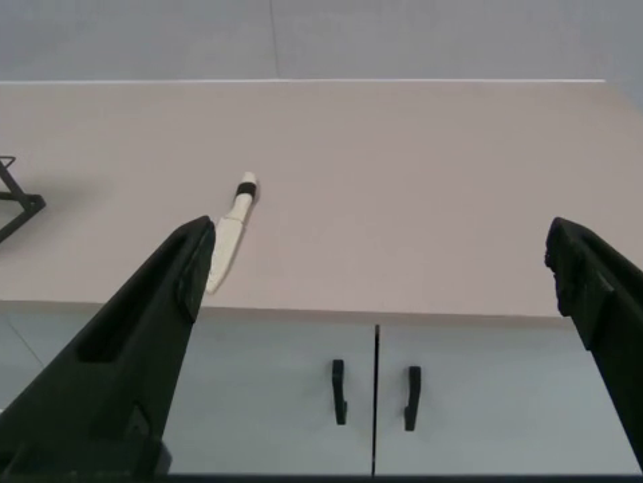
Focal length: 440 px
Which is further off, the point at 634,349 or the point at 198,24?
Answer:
The point at 198,24.
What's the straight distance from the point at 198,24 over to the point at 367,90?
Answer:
Approximately 13.5 in.
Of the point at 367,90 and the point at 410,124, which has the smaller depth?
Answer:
The point at 410,124.
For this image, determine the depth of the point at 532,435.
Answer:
Approximately 22.5 in.
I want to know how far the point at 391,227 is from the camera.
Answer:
Approximately 19.4 in.
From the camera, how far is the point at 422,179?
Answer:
Approximately 22.1 in.
